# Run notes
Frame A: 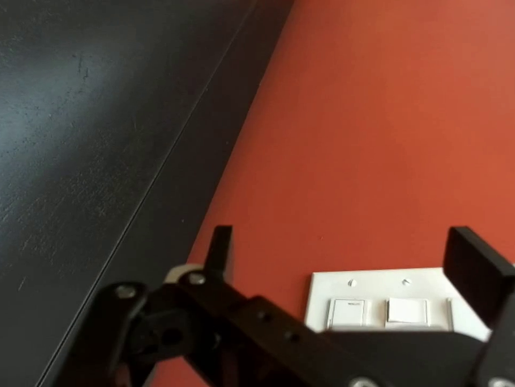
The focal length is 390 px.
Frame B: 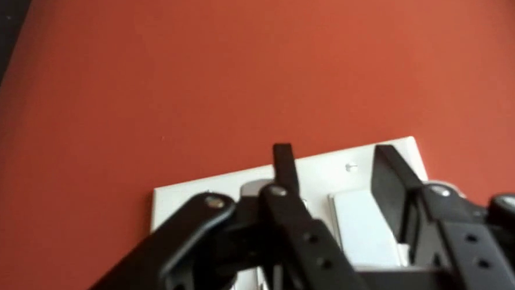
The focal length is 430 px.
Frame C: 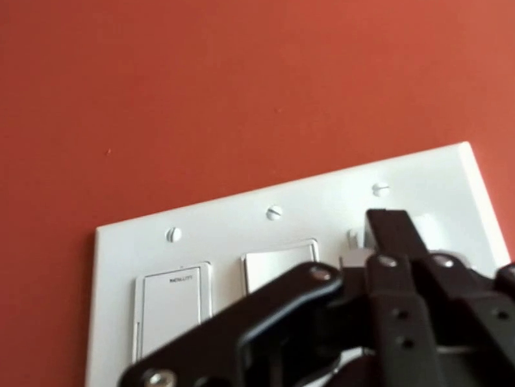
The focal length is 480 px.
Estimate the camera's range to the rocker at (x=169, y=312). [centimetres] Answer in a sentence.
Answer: The rocker at (x=169, y=312) sits 20.5 centimeters from the camera.
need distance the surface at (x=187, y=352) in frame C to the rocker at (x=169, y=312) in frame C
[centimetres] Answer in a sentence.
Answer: Measured in 3D, the distance from the surface at (x=187, y=352) in frame C to the rocker at (x=169, y=312) in frame C is 11.6 centimeters.
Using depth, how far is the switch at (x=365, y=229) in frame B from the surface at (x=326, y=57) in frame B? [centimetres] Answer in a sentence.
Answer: Measured in 3D, the distance from the switch at (x=365, y=229) in frame B to the surface at (x=326, y=57) in frame B is 12.3 centimeters.
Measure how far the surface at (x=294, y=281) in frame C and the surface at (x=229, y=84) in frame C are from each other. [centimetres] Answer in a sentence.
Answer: The distance separating the surface at (x=294, y=281) in frame C and the surface at (x=229, y=84) in frame C is roughly 14.3 centimeters.
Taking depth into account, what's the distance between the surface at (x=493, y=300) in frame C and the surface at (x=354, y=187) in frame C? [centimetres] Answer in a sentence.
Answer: The vector from the surface at (x=493, y=300) in frame C to the surface at (x=354, y=187) in frame C has a length of 10.2 centimeters.
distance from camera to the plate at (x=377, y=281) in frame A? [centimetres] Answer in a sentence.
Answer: From where the picture was taken, the plate at (x=377, y=281) in frame A is about 33.3 centimeters away.
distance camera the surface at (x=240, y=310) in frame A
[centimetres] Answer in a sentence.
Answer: Measured from the camera, the surface at (x=240, y=310) in frame A is 9.3 centimeters away.
